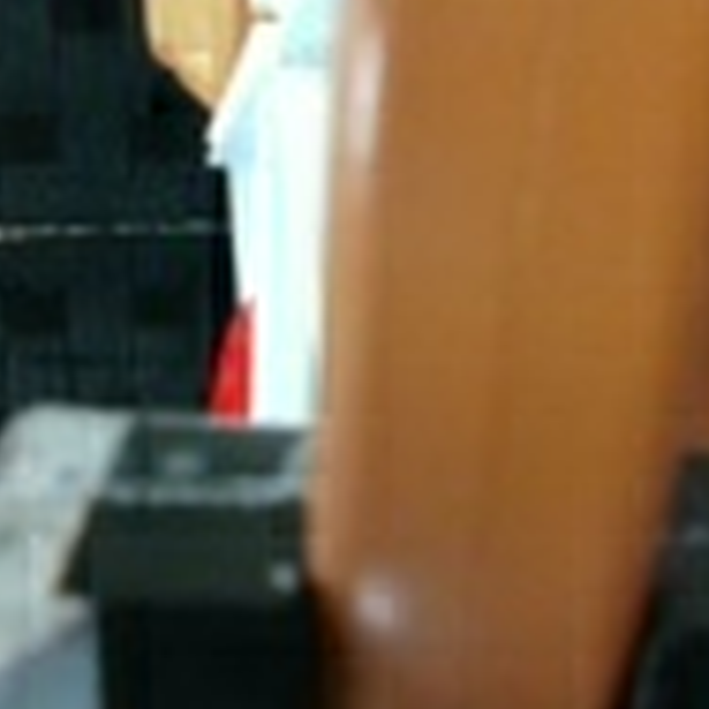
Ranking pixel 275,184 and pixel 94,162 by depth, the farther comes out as pixel 94,162.
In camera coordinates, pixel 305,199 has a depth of 0.192 m.
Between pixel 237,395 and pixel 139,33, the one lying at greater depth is pixel 139,33.
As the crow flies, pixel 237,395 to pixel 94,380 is 0.447 m.
